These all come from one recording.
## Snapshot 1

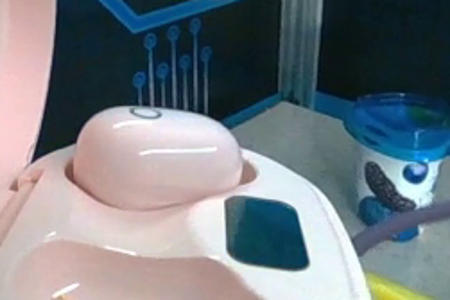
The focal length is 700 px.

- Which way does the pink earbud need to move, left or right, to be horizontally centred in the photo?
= right
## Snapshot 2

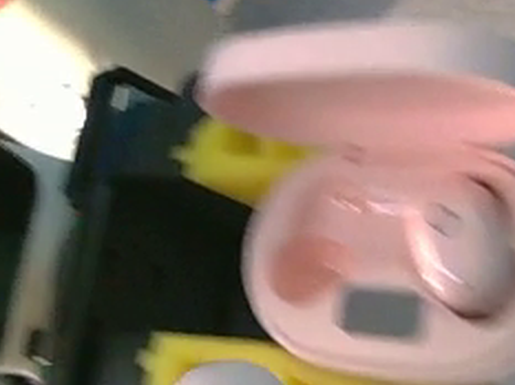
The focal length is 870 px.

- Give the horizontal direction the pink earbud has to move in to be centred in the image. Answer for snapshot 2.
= left
